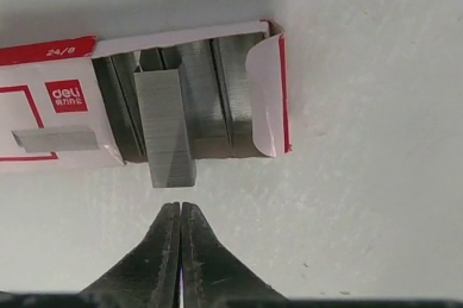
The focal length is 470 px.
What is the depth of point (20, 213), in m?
0.188
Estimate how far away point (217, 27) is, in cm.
12.2
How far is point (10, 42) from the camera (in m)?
0.134
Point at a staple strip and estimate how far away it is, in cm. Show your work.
Location: (170, 142)
Edges: (143, 132), (185, 126)
Apparent span = √((185 - 143)² + (132 - 126)²) = 42 px
Physical span ≈ 1.3 cm
Depth = focal length · physical span / apparent span = 470 · 1.3 / 42 = 14.5 cm
